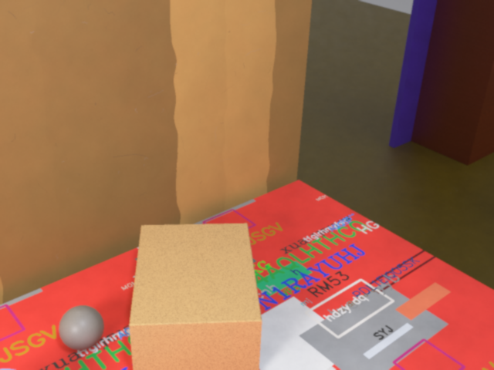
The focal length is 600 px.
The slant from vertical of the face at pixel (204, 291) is 90°.
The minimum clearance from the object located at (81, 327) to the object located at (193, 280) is 3.2 cm.
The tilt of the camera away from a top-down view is 60°.
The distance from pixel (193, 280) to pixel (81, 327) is 11.3 cm.
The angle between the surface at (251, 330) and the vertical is 0°.
